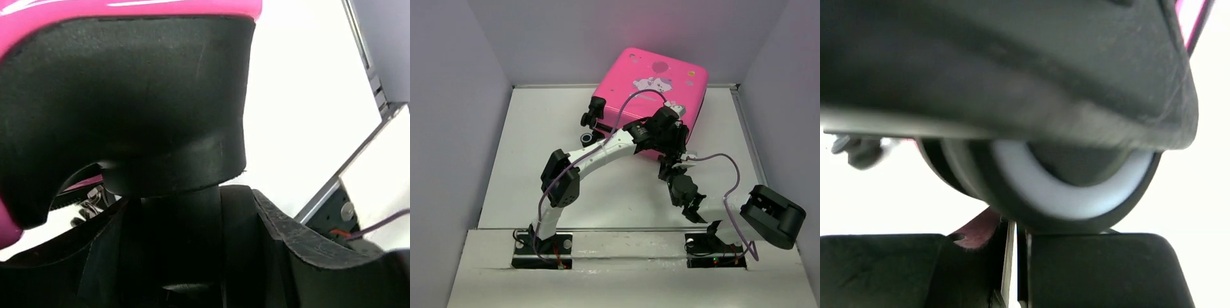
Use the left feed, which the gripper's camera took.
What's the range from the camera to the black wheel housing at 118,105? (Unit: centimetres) 8.2 cm
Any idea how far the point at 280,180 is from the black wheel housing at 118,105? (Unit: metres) 0.338 m
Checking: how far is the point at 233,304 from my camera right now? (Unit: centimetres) 10.9 cm
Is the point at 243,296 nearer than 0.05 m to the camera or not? No
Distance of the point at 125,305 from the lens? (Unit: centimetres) 10.9 cm
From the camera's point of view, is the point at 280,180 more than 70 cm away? No
